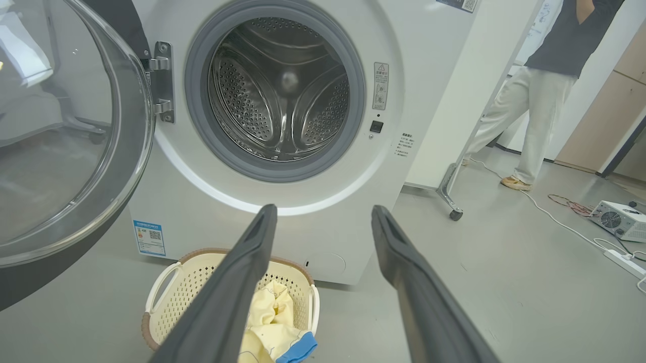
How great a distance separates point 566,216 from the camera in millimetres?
1566

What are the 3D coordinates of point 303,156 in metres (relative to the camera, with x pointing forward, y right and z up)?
(0.533, -0.040, 0.046)

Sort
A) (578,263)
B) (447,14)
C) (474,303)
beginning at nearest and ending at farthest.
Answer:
(447,14)
(474,303)
(578,263)

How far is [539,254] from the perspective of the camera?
3.624 ft

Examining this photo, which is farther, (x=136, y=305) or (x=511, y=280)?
(x=511, y=280)

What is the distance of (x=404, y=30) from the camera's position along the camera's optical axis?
15.65 inches

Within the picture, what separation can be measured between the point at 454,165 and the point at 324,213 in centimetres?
102.0

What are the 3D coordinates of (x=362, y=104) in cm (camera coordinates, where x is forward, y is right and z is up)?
(46.9, 7.7, 13.9)

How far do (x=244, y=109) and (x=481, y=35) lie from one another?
1.06 metres

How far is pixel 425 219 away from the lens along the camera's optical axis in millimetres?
1177

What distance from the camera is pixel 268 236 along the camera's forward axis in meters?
0.10

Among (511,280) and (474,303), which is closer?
(474,303)

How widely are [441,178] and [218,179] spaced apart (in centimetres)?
118.0

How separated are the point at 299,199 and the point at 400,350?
0.43 metres

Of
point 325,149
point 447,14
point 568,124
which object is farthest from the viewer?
point 568,124

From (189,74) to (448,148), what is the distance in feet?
3.93

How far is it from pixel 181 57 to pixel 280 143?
236 millimetres

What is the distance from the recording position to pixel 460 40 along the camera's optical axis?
15.98 inches

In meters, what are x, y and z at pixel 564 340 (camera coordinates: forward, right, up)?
(0.708, 0.736, -0.493)

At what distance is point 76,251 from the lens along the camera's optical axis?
34.0 centimetres

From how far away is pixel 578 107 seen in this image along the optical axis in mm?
2548

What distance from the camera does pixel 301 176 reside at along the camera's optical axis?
540 millimetres

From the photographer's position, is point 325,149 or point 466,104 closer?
point 325,149
